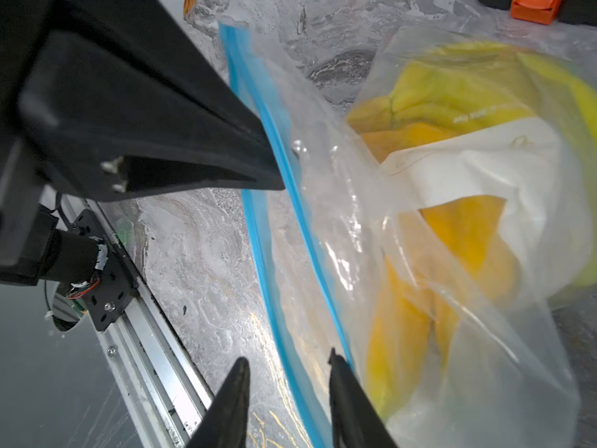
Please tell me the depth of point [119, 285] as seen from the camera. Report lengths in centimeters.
35.2 cm
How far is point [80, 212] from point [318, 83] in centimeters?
44.3 cm
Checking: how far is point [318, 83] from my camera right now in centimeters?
34.6 cm
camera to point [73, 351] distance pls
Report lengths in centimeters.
35.6 cm
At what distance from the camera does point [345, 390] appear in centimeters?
7.5 cm
